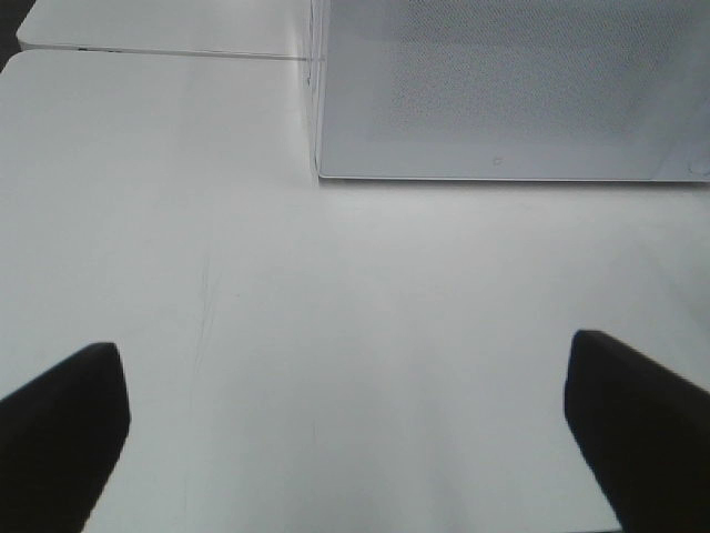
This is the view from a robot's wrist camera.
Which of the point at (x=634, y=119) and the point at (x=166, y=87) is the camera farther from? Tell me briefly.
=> I'd go with the point at (x=166, y=87).
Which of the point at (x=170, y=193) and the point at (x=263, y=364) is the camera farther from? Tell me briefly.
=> I'd go with the point at (x=170, y=193).
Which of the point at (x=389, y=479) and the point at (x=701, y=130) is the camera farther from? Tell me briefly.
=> I'd go with the point at (x=701, y=130).
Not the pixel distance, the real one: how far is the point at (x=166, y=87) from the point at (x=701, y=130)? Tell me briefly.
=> approx 0.561 m
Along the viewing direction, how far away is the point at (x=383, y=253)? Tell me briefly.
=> Estimated at 0.490 m.
